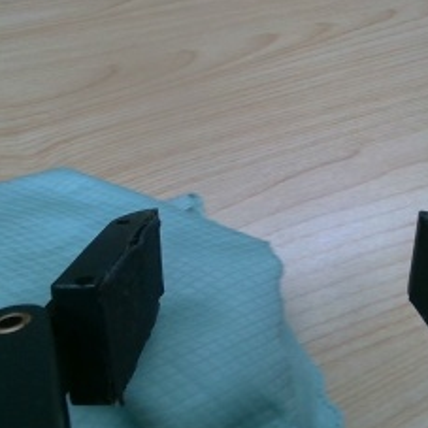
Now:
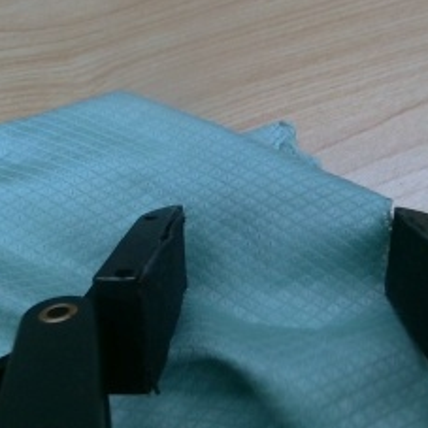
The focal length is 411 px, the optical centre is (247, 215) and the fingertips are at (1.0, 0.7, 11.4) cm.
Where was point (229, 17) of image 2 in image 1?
[154, 103]
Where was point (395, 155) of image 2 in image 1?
[277, 213]
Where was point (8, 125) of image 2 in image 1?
out of view
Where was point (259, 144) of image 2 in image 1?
[173, 207]
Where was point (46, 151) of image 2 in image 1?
out of view
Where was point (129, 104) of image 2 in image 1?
[69, 178]
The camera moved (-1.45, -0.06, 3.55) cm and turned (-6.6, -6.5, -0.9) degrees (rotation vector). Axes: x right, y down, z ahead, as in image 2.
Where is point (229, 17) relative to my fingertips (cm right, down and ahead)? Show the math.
Match in image 1: (154, 103)
Lens distortion: small
Corrected for the turn = (154, 103) rotated by (6.6, 6.5, 0.9) degrees = (202, 52)
Parallax in y = 52 - 17 = 35 px
Pixels from centre = 52 - 215 = -163 px
Depth = (focal length * move down - pixels from centre * move ahead) / parallax = (411 * (-0.06) - (-163) * 3.55) / 35 = (-24.66 - (-578.65)) / 35 = 553.99 / 35 = 15.8 cm
Right of the camera = (x - centre x) * depth / focal length = (229 - 247) * 15.8 / 411 = -0.7 cm
Down from the camera = (y - centre y) * depth / focal length = (17 - 215) * 15.8 / 411 = -7.6 cm
From the fingertips = (right, down, depth) - fingertips = (-0.7, -7.6, 15.8) - (1.0, 0.7, 11.4) = (-1.7, -8.3, 4.4) cm
Would closing now pinch that exact spot? no
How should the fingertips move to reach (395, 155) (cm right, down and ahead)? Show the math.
Match in image 1: (277, 213)
Lens distortion: small
Corrected for the turn = (277, 213) rotated by (6.6, 6.5, 0.9) degrees = (325, 166)
Parallax in x = 325 - 395 = -70 px
Pixels from centre = 325 - 247 = 78 px
Depth = (focal length * move right - pixels from centre * move ahead) / parallax = (411 * (-1.45) - 78 * 3.55) / (-70) = (-595.95 - 276.9) / (-70) = -872.85 / (-70) = 12.5 cm
Right of the camera = (x - centre x) * depth / focal length = (395 - 247) * 12.5 / 411 = 4.5 cm
Down from the camera = (y - centre y) * depth / focal length = (155 - 215) * 12.5 / 411 = -1.8 cm
From the fingertips = (right, down, depth) - fingertips = (4.5, -1.8, 12.5) - (1.0, 0.7, 11.4) = (3.5, -2.5, 1.1) cm
Would closing now pinch that exact spot? no
